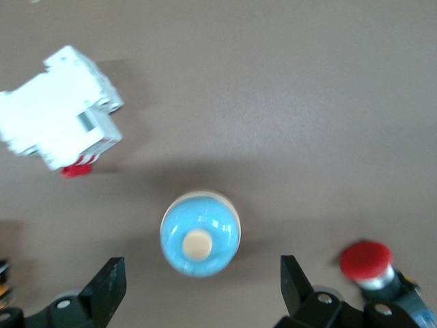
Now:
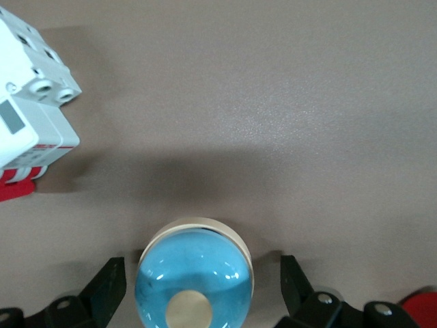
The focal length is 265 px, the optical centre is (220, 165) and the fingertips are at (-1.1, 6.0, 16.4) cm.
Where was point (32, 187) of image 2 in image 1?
[89, 169]
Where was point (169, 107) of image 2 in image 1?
[183, 114]
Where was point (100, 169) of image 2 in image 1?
[135, 157]
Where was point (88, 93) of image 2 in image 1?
[127, 105]
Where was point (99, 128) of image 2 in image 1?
[135, 129]
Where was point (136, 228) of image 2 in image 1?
[159, 198]
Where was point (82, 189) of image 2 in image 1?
[122, 171]
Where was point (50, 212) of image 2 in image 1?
[98, 188]
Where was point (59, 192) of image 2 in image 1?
[105, 173]
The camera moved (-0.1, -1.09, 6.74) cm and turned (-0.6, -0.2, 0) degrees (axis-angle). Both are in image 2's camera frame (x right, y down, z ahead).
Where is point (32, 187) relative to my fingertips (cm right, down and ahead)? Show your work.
Same point in image 1: (89, 169)
Lens distortion: small
With the camera's turn undone = (89, 169) rotated by (0.6, 0.2, 0) degrees = (90, 166)
Disparity in x = 90 − 32 = 58 px
Pixels from centre = 90 − 220 = -130 px
Depth = (focal length × move right − pixels from centre × move ahead) ÷ disparity = (265 × (-0.1) − (-130) × 6.74) ÷ 58 = (-26.5 − (-876.2)) ÷ 58 = 849.7 ÷ 58 = 14.7 cm
Right of the camera = (x − centre x) × depth ÷ focal length = (32 − 220) × 14.7 ÷ 265 = -10.4 cm
Down from the camera = (y − centre y) × depth ÷ focal length = (187 − 165) × 14.7 ÷ 265 = 1.2 cm
From the fingertips = (right, down, depth) − fingertips = (-10.4, 1.2, 14.7) − (-1.1, 6.0, 16.4) = (-9.3, -4.8, -1.7) cm
If I closed now, would that point be between the fingertips? no
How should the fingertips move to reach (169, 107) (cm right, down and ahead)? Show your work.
Same point in image 1: (183, 114)
Lens distortion: small
With the camera's turn undone = (183, 114) rotated by (0.6, 0.2, 0) degrees = (184, 111)
Disparity in x = 184 − 169 = 15 px
Pixels from centre = 184 − 220 = -36 px
Depth = (focal length × move right − pixels from centre × move ahead) ÷ disparity = (265 × (-0.1) − (-36) × 6.74) ÷ 15 = (-26.5 − (-242.64)) ÷ 15 = 216.14 ÷ 15 = 14.4 cm
Right of the camera = (x − centre x) × depth ÷ focal length = (169 − 220) × 14.4 ÷ 265 = -2.8 cm
Down from the camera = (y − centre y) × depth ÷ focal length = (107 − 165) × 14.4 ÷ 265 = -3.2 cm
From the fingertips = (right, down, depth) − fingertips = (-2.8, -3.2, 14.4) − (-1.1, 6.0, 16.4) = (-1.7, -9.2, -2.0) cm
If I closed now, would that point be between the fingertips? no
